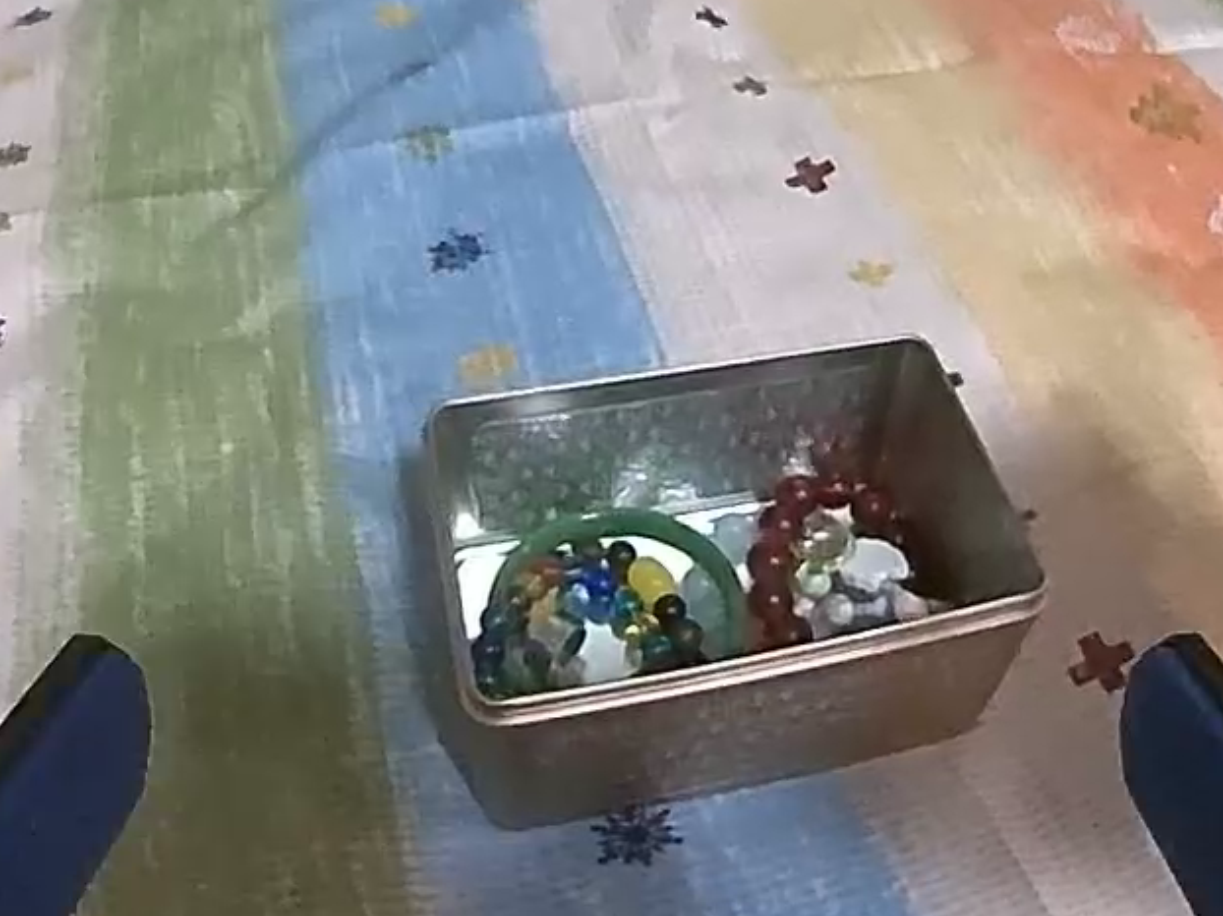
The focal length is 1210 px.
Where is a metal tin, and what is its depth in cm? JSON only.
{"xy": [693, 443], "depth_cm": 34.1}
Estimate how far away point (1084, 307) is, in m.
0.430
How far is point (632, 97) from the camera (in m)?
0.508
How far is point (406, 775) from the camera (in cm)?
29.6
